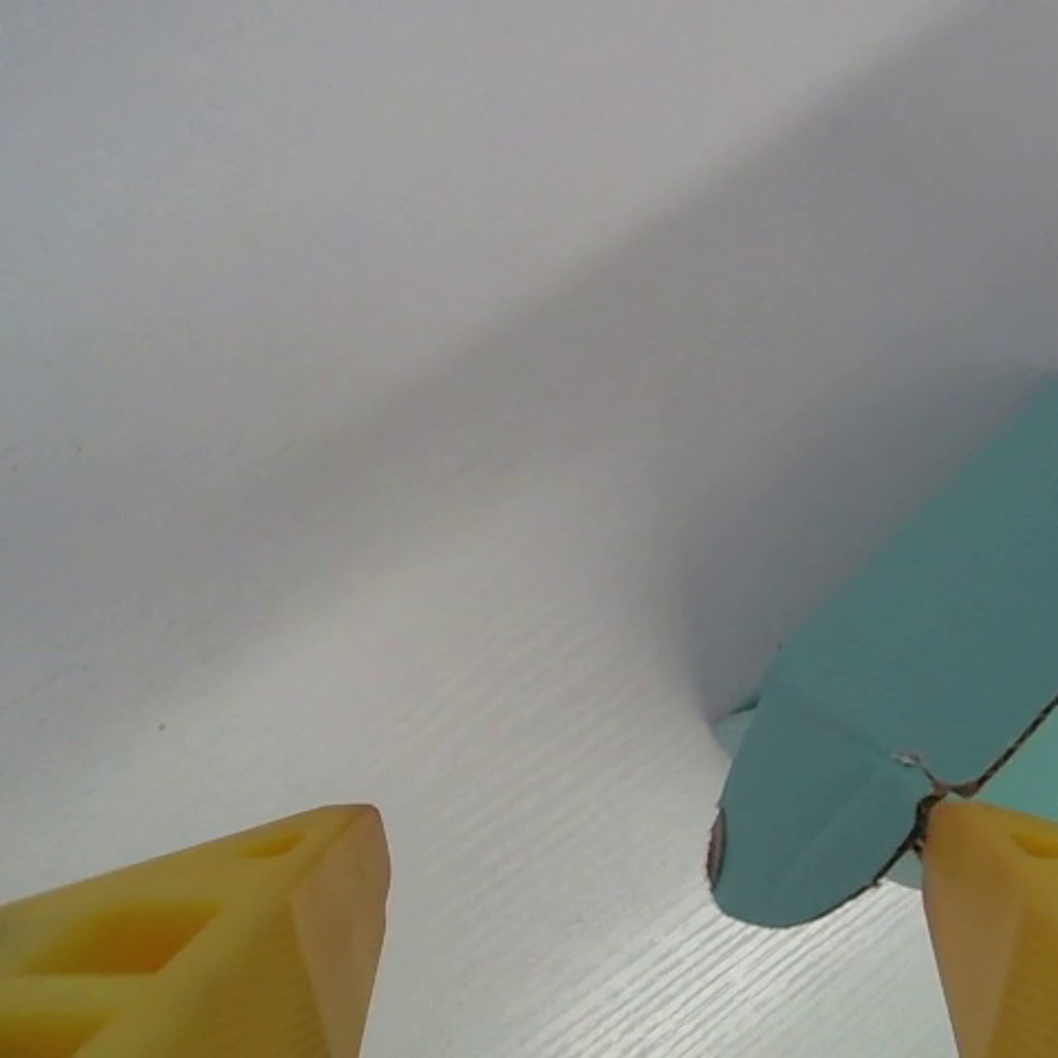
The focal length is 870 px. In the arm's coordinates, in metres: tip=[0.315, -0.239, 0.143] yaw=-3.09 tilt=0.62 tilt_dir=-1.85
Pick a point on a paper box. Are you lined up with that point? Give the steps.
Paper box: at (807, 827)
Where the gripper would land if lowered straight down: (528, 728)
Offset right in the image ≈ 0.027 m
Offset up in the image ≈ -0.003 m
Image right, in the arm's axes = (cos(yaw), sin(yaw)) = (cos(-3.09), sin(-3.09)) = (-0.999, -0.052)
Image up, in the arm's axes = (-sin(yaw), cos(yaw)) = (0.052, -0.999)
Move = offset right * image right + offset up * image up = 0.027 * (-0.999, -0.052) + (-0.003) * (0.052, -0.999) = (-0.027, 0.002) m
Goal = tip + move = (0.315, -0.239) + (-0.027, 0.002) = (0.288, -0.237) m
Distance to move = sqrt((-0.027)^2 + 0.002^2) = 0.027 m
Lined up (within 0.02 m)? 0.027 >= 0.02, so no
